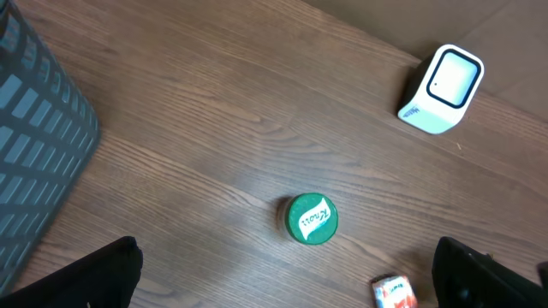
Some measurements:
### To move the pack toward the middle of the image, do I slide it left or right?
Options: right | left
left

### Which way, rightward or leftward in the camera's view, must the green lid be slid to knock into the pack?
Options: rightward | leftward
rightward

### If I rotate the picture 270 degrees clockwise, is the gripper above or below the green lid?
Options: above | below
below

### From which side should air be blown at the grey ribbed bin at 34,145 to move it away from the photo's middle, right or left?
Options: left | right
right

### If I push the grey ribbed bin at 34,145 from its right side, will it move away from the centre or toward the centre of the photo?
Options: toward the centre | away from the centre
away from the centre

